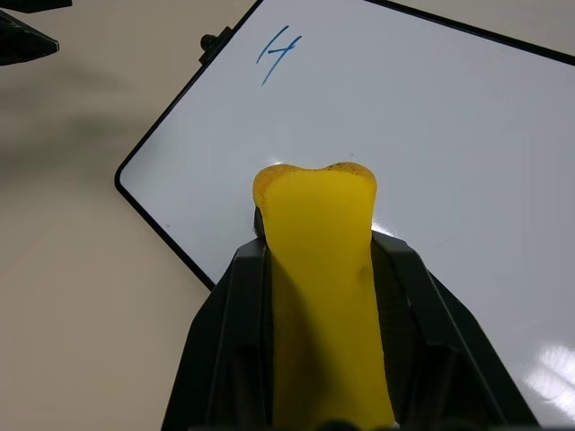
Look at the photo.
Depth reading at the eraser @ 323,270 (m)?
Around 0.088 metres.
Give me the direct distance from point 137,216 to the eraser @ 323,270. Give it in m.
I get 0.184 metres.
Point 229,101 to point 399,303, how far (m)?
Approximately 0.199 metres.
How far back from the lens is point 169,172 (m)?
I'd estimate 0.237 metres.
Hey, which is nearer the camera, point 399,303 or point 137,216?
Point 399,303 is nearer the lens.
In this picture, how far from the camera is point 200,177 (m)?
Looks like 0.227 metres.
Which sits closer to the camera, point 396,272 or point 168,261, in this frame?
Point 396,272 is the nearer one.
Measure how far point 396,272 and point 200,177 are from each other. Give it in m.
About 0.173 metres, straight-line.
